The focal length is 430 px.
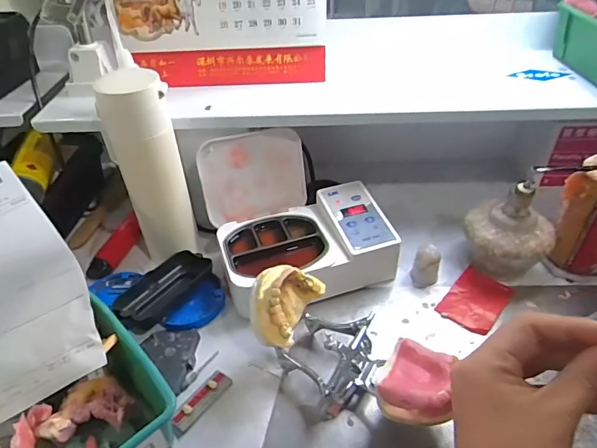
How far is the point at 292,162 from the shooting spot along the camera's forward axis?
52.4 centimetres

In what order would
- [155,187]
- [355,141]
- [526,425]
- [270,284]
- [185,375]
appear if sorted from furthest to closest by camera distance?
[355,141], [155,187], [185,375], [270,284], [526,425]

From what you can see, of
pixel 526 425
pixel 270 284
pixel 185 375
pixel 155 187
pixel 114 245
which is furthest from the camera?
pixel 114 245

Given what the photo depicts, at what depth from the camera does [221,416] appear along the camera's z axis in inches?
15.22

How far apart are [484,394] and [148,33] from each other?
0.501m

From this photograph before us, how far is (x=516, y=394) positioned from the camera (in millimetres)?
241

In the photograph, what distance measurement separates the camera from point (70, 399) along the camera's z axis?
376 mm

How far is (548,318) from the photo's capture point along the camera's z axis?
250 millimetres

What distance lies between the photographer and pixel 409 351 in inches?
14.71

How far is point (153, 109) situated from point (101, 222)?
0.253 m

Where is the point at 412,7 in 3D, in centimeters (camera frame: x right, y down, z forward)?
(15.8, -30.0, 60.6)

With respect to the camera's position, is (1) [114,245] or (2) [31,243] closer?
(2) [31,243]

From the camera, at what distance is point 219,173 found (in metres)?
0.506

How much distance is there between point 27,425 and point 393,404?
0.299 m

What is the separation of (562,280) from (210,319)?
1.340 ft

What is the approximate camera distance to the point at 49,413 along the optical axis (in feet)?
1.191

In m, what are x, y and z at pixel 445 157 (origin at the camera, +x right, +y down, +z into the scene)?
(0.262, -0.118, 0.780)

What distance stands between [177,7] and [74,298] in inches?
13.40

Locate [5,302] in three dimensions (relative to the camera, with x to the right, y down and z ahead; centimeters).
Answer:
(-25.7, 6.9, 37.8)

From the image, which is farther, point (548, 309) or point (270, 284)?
point (548, 309)

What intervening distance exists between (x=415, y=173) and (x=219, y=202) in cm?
46.4

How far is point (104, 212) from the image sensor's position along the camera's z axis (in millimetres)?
610
